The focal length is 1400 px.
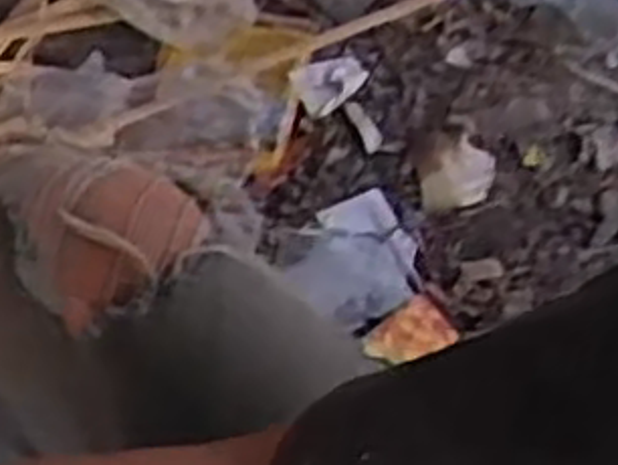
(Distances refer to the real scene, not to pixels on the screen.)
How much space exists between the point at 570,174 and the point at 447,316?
0.568 ft

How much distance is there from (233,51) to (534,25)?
0.868ft

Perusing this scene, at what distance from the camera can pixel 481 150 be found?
115.9cm

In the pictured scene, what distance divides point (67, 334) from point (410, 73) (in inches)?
29.59

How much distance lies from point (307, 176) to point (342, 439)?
2.641 ft

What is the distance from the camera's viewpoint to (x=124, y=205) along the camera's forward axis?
510 millimetres

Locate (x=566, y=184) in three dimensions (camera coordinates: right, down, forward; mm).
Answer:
(207, -38, 1139)

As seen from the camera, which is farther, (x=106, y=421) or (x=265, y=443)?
(x=106, y=421)

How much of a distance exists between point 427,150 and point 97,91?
27.9cm

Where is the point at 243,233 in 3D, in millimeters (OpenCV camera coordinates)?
(-52, 1, 1114)

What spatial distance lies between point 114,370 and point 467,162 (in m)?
0.693

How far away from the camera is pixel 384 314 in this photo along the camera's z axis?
3.500 ft

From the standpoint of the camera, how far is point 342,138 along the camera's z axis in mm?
1169

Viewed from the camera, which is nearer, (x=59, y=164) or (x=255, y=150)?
(x=59, y=164)

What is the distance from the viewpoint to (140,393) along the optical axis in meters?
0.504

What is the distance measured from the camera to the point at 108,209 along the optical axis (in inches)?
19.91

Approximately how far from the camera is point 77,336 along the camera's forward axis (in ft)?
1.604

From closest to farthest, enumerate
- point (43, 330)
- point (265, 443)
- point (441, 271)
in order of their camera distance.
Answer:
point (265, 443)
point (43, 330)
point (441, 271)

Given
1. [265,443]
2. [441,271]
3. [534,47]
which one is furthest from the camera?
[534,47]

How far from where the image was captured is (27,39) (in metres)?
1.182

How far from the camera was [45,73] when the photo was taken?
46.30 inches

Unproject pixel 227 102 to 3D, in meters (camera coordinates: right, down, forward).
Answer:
(-0.068, -0.108, 1.164)

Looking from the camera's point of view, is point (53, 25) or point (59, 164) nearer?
point (59, 164)
